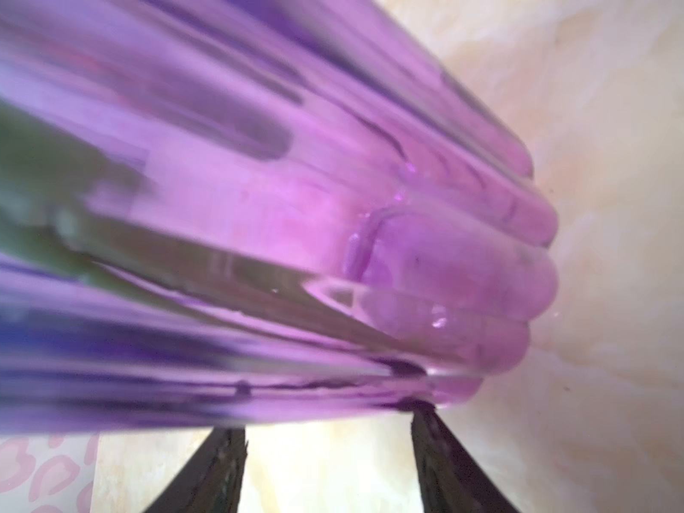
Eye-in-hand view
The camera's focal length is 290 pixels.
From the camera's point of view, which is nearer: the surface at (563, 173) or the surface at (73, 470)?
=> The surface at (563, 173).
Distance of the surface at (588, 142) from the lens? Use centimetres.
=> Around 10.2 cm.
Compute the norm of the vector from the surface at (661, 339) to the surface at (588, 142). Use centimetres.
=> Around 6.1 cm.
